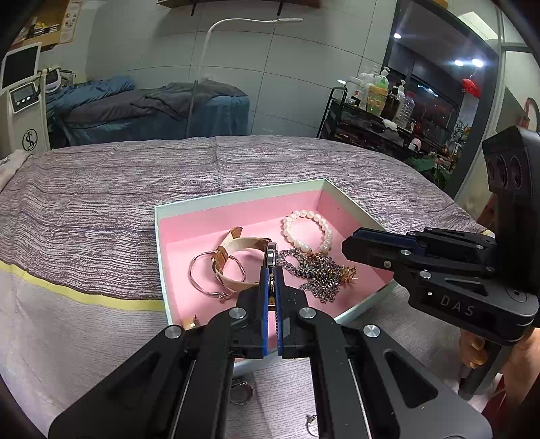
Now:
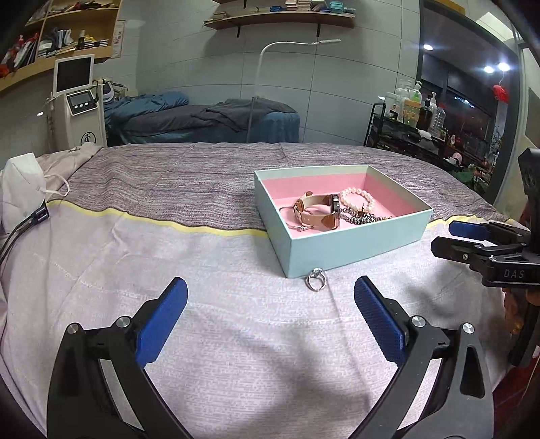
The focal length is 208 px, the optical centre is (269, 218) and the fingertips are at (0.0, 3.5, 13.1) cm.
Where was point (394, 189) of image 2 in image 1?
[357, 216]
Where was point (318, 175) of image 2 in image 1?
[251, 200]
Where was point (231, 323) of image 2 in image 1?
out of view
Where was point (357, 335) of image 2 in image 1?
out of view
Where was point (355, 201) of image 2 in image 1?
[304, 233]
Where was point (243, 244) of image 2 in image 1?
[143, 329]
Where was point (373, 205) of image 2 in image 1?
[330, 239]
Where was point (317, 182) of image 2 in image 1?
[250, 210]
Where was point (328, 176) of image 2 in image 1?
[266, 199]
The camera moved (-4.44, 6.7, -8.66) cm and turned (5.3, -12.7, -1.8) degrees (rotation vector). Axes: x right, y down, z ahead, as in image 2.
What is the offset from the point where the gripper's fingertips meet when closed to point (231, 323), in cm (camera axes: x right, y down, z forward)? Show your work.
In image 1: out of view, so can't triangulate
Depth ≈ 13.1 cm
Right of the camera ≈ -2.7 cm
Down from the camera ≈ 7.4 cm
Offset = (right, down, depth) − fingertips = (-2.7, 7.4, 13.1) − (0.0, 3.5, 13.1) = (-2.7, 3.9, 0.0) cm
If I closed now, would that point be between the fingertips? no
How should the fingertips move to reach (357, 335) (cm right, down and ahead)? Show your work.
In image 1: out of view, so can't triangulate
Depth ≈ 13.2 cm
Right of the camera ≈ 6.8 cm
Down from the camera ≈ 9.1 cm
Offset = (right, down, depth) − fingertips = (6.8, 9.1, 13.2) − (0.0, 3.5, 13.1) = (6.8, 5.6, 0.1) cm
If I closed now, would that point be between the fingertips? no
